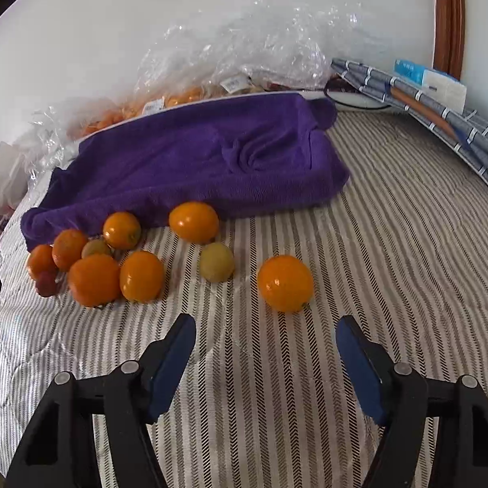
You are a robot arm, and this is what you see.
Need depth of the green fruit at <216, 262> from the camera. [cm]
15.5 cm.
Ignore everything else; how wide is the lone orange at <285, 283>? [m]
0.032 m.
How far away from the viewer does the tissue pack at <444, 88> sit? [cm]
24.4 cm.
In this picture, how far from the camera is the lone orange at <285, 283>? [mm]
134 mm.
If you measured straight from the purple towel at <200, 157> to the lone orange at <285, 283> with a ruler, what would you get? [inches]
7.5 in.
